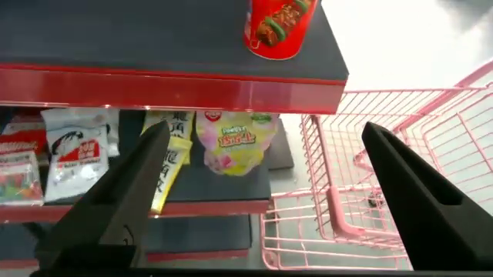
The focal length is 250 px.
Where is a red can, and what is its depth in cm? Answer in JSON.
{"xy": [279, 22], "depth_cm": 23.4}
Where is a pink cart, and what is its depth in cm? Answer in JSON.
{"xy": [337, 212], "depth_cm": 43.1}
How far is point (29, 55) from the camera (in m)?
0.224
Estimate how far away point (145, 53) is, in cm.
24.6
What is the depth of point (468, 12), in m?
2.084
